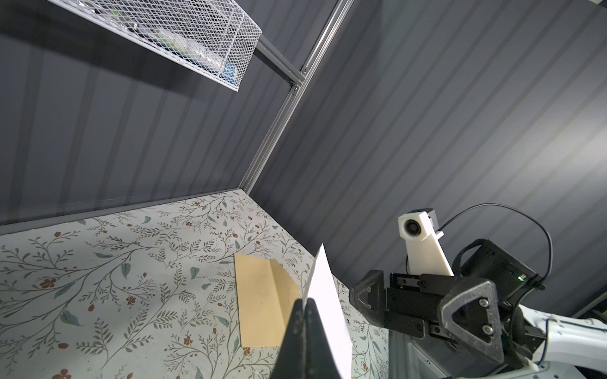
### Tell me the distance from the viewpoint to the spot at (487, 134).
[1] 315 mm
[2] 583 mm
2

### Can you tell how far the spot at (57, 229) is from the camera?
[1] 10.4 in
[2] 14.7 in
2

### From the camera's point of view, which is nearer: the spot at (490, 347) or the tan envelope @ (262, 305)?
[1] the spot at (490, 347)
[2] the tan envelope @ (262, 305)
1

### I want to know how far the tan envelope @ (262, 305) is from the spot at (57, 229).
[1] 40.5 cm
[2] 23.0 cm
1

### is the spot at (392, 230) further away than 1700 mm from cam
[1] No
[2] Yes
1

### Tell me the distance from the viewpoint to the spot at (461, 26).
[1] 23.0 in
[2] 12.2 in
1

